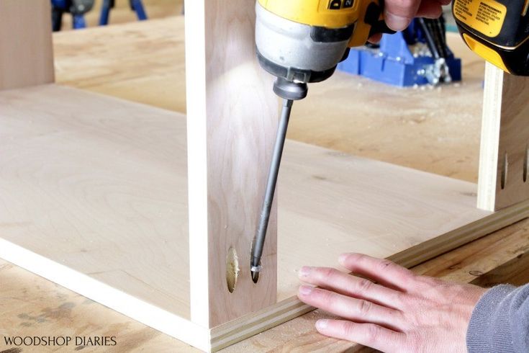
- Work out how far the point at (224, 16) is from the camera's viewpoint.
Options: 140.6 centimetres | 79.5 centimetres
- 79.5 centimetres
- Depth of the pocket hole seen at (232, 269) from the viewer?
Options: 41.6 centimetres | 85.3 centimetres | 175.0 centimetres
- 85.3 centimetres
- Determine the additional camera distance of the point at (514, 233) over the long screwdriver bit seen at (270, 189).
Options: 38.3 centimetres | 20.7 centimetres
- 20.7 centimetres
- please estimate depth for the point at (265, 104)
Options: 84.0 centimetres | 40.0 centimetres
- 84.0 centimetres
- Estimate the distance that separates the pocket hole seen at (232, 269) and the long screwdriver bit seen at (270, 189).
Options: 3.5 centimetres | 1.8 centimetres | 1.0 centimetres | 6.7 centimetres
- 6.7 centimetres
- How far from the camera would you say the point at (3, 295) is?
Options: 345.8 centimetres | 91.3 centimetres | 221.8 centimetres | 142.3 centimetres
- 91.3 centimetres
